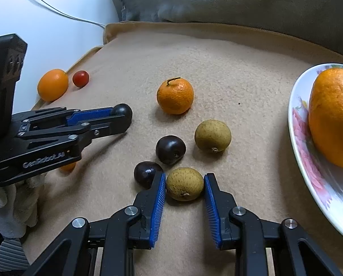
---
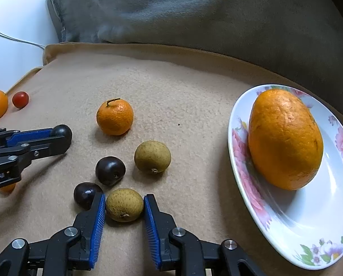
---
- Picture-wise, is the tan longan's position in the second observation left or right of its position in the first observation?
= left
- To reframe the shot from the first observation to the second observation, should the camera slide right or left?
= right
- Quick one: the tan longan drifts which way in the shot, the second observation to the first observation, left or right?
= right
